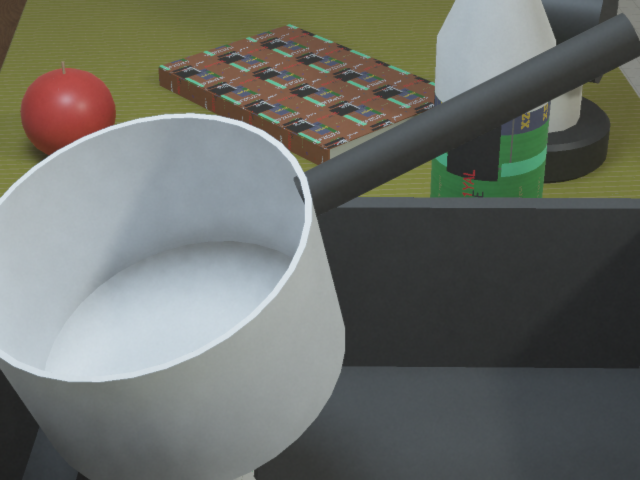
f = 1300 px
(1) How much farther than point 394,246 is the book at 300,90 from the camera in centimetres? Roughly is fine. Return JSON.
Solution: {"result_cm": 39}
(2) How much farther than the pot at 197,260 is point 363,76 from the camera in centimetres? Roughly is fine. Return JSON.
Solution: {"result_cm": 48}
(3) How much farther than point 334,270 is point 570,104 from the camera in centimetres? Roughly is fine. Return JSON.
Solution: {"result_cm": 26}
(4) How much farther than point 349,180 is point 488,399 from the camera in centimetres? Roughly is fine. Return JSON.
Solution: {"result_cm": 20}
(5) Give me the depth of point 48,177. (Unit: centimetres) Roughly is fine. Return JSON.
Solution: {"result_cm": 67}
